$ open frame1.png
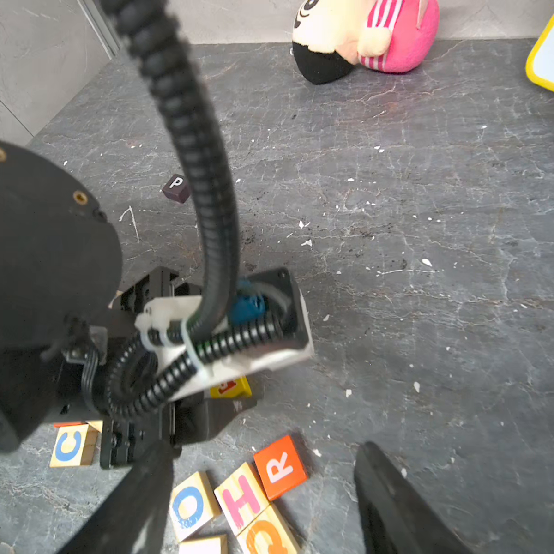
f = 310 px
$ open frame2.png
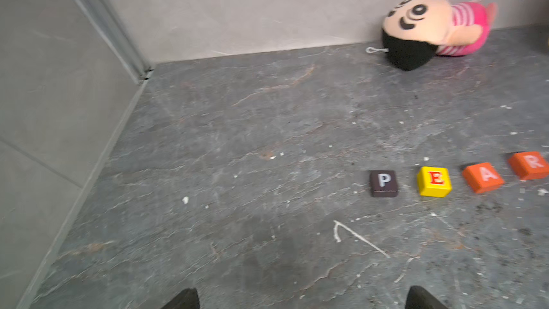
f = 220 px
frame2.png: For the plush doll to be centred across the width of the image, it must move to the left.
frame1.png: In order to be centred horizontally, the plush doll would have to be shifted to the left.
